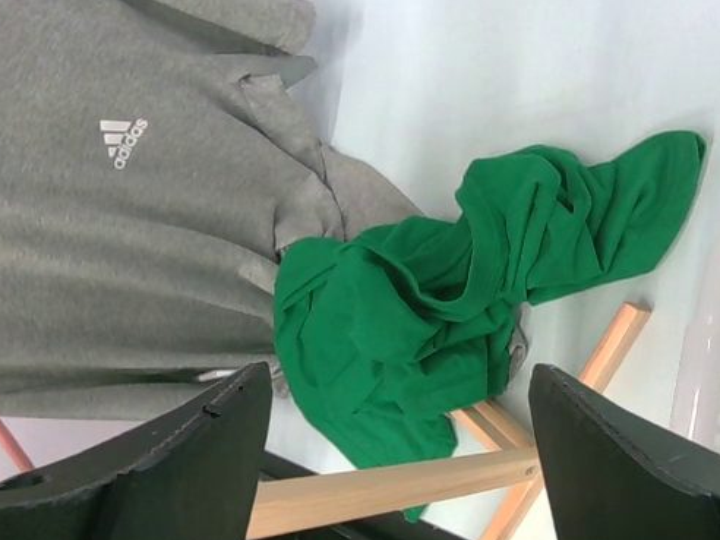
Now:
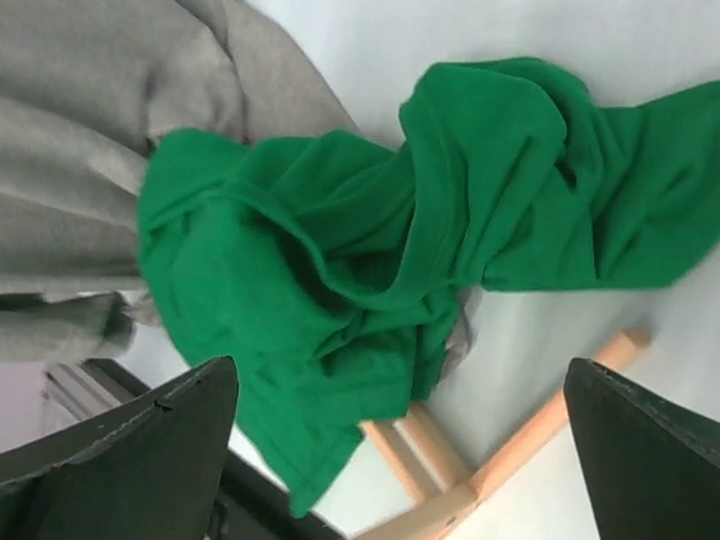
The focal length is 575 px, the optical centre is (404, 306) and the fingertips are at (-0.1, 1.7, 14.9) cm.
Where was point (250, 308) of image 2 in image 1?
[371, 318]
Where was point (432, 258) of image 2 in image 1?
[488, 277]
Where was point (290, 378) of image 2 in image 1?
[398, 382]
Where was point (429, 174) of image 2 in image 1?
[480, 227]
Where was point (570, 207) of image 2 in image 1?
[571, 222]
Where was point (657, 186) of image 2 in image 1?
[629, 204]
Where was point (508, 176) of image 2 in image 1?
[529, 213]
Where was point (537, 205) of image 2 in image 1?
[550, 225]
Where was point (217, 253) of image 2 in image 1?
[350, 281]
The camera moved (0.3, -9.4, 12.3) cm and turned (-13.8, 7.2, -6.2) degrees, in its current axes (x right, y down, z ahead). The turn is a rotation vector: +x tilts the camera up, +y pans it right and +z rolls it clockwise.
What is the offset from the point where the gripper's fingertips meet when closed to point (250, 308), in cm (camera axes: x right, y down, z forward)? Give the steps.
In image 1: (371, 318)
Lens distortion: small
Corrected for the turn = (371, 318) rotated by (13.8, -7.2, 6.2) degrees = (302, 169)
Disparity in y = 169 - 308 = -139 px
Pixels from centre = 169 - 306 = -137 px
Depth = (focal length · move down - pixels from centre · move ahead) / disparity = (575 · (-9.4) - (-137) · 12.3) / (-139) = (-5405 - (-1685.1)) / (-139) = -3719.9 / (-139) = 26.8 cm
Right of the camera = (x - centre x) · depth / focal length = (250 - 404) · 26.8 / 575 = -7.2 cm
Down from the camera = (y - centre y) · depth / focal length = (308 - 306) · 26.8 / 575 = 0.1 cm
Offset = (right, down, depth) - fingertips = (-7.2, 0.1, 26.8) - (-0.1, 1.7, 14.9) = (-7.1, -1.6, 11.9) cm
Between the fingers? no
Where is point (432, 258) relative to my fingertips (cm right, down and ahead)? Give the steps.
In image 1: (488, 277)
Lens distortion: small
Corrected for the turn = (488, 277) rotated by (13.8, -7.2, 6.2) degrees = (427, 141)
Disparity in y = 141 - 258 = -117 px
Pixels from centre = 141 - 306 = -165 px
Depth = (focal length · move down - pixels from centre · move ahead) / disparity = (575 · (-9.4) - (-165) · 12.3) / (-117) = (-5405 - (-2029.5)) / (-117) = -3375.5 / (-117) = 28.9 cm
Right of the camera = (x - centre x) · depth / focal length = (432 - 404) · 28.9 / 575 = 1.4 cm
Down from the camera = (y - centre y) · depth / focal length = (258 - 306) · 28.9 / 575 = -2.4 cm
Offset = (right, down, depth) - fingertips = (1.4, -2.4, 28.9) - (-0.1, 1.7, 14.9) = (1.5, -4.1, 14.0) cm
Between the fingers? no
